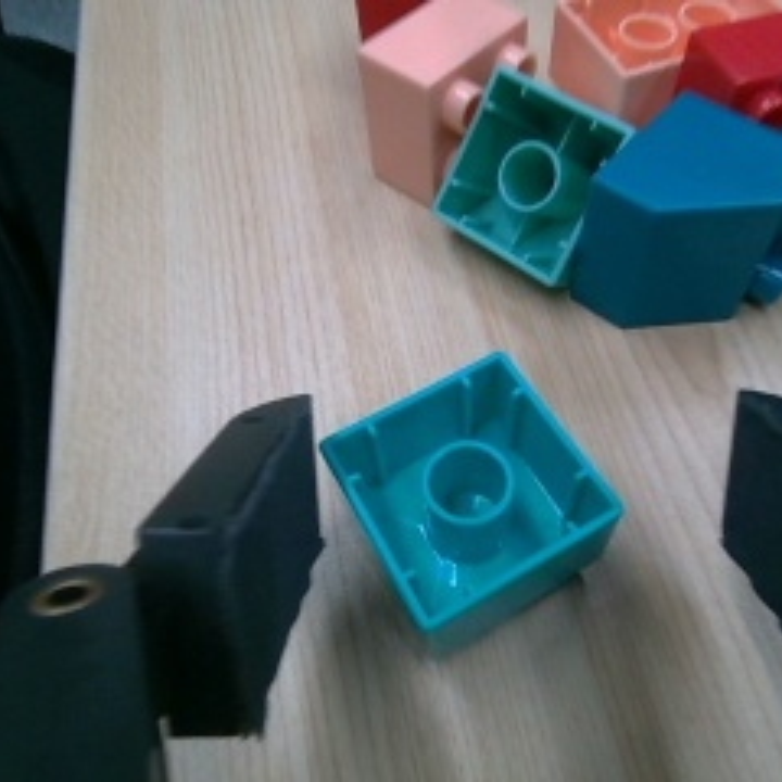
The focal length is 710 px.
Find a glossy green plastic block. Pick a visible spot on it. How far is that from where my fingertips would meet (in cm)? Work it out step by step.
Where the fingertips would meet: pixel (521, 432), depth ≈ 11.2 cm
Glossy green plastic block: pixel (539, 141), depth ≈ 14.5 cm
Ahead = object depth - fingertip depth = 14.5 - 11.2 = 3.3 cm
Right of the fingertips ≈ 0.6 cm
Down from the fingertips ≈ -5.8 cm
Distance = √(ahead² + right² + down²) = √(3.3² + 0.6² + (-5.8)²) = 6.7 cm
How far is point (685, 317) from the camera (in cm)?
14.2
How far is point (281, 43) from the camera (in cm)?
19.5
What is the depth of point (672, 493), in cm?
12.4
